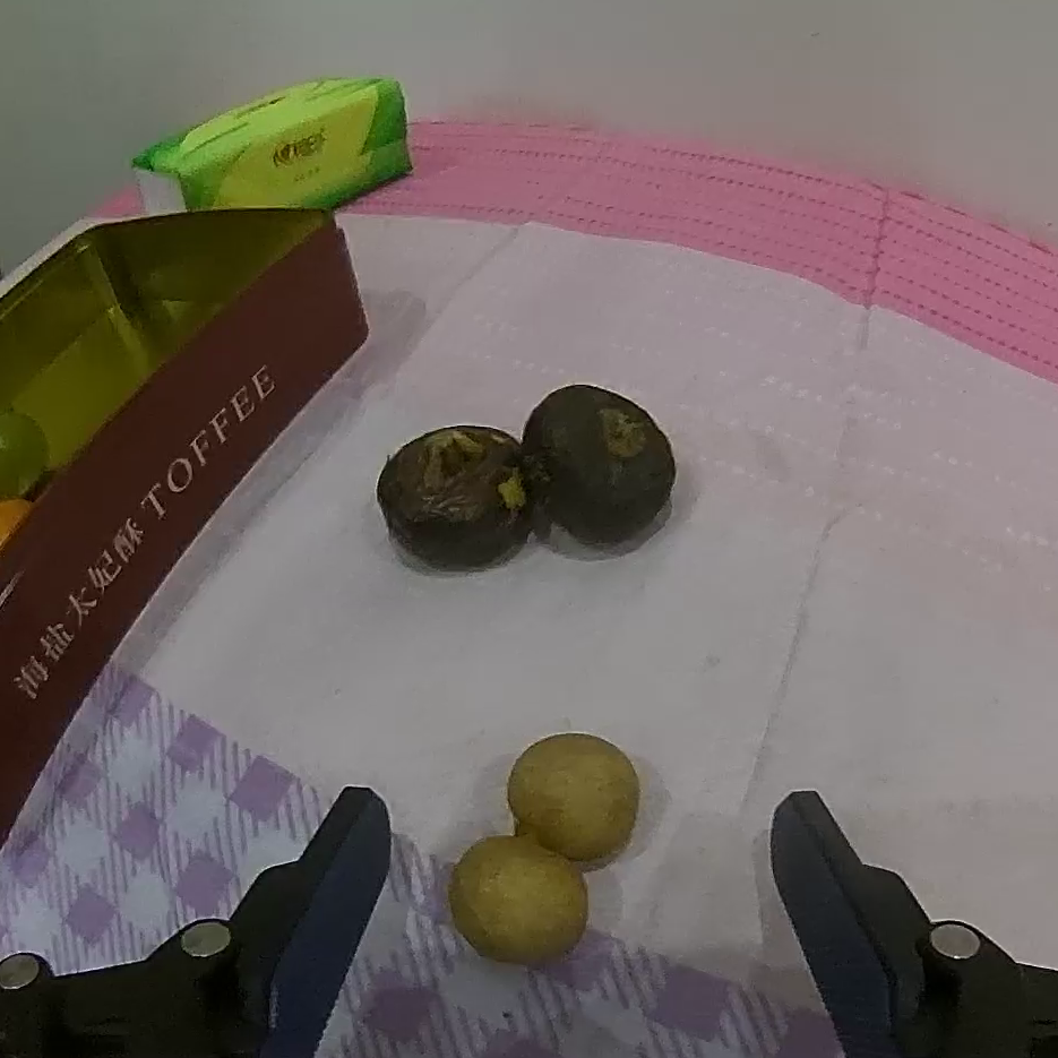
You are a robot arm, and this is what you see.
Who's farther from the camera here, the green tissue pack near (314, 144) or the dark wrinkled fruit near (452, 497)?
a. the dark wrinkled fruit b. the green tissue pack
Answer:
b
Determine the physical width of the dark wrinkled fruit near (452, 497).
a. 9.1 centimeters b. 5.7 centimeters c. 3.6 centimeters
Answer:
c
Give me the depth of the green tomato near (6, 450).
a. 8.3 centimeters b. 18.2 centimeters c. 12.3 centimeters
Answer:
b
